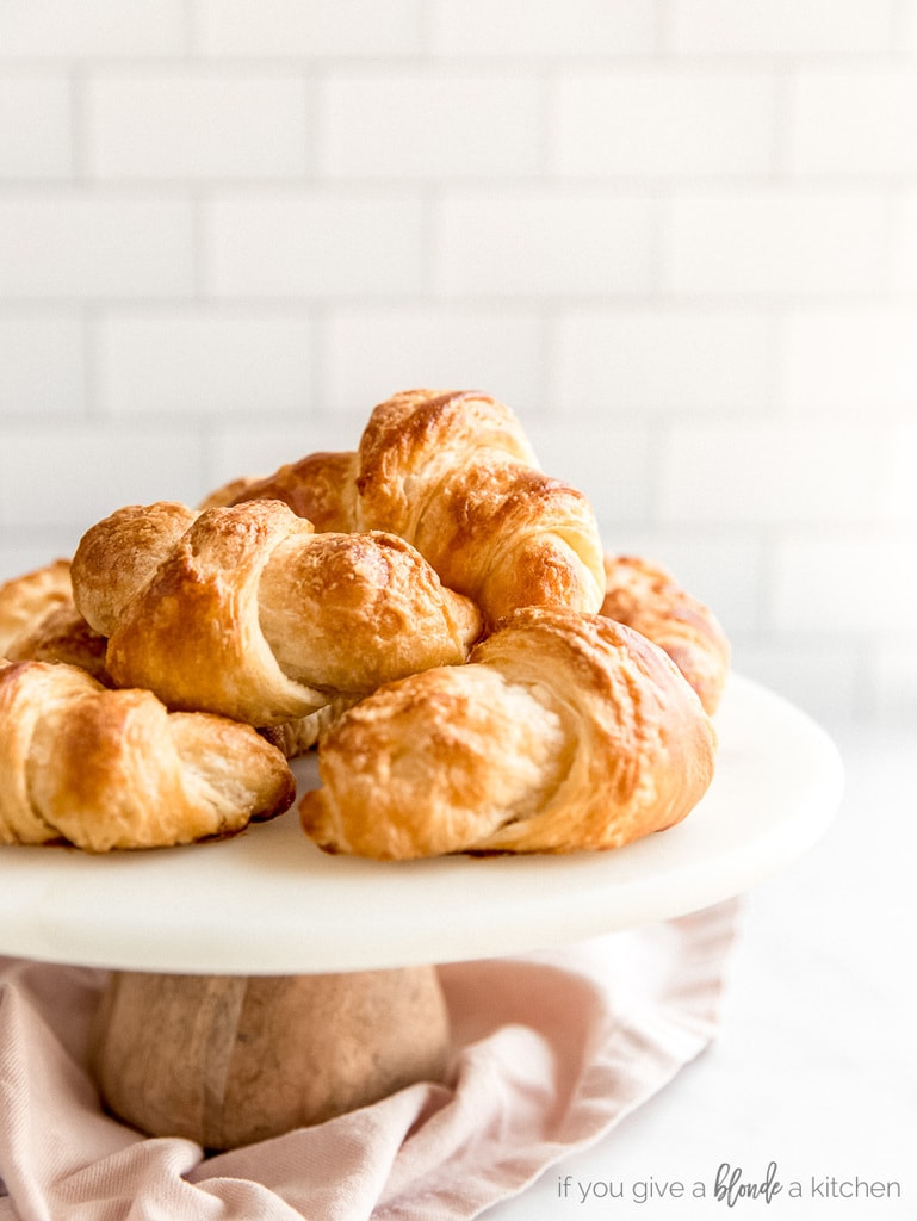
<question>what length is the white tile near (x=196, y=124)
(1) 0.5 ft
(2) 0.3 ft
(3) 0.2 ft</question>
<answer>(1) 0.5 ft</answer>
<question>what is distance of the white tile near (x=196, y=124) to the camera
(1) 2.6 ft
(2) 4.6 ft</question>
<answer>(2) 4.6 ft</answer>
